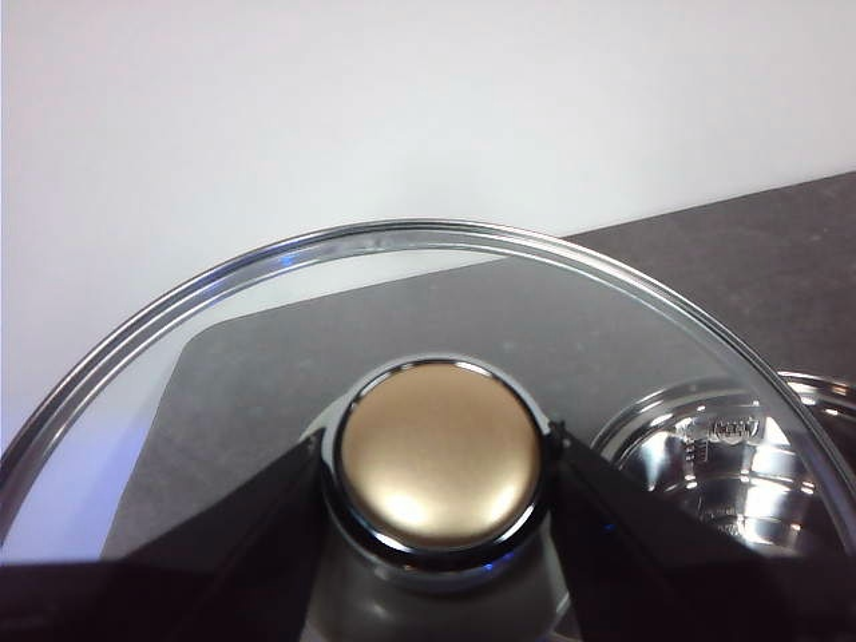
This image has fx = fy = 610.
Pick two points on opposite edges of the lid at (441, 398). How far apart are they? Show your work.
Actual span: about 18.4 cm
Edge pixels: (22, 429), (775, 375)
Span in pixels = sqrt((775 - 22)^2 + (429 - 375)^2) = 755 px
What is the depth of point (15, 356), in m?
0.886
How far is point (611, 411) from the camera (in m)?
0.614
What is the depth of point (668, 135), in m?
0.809
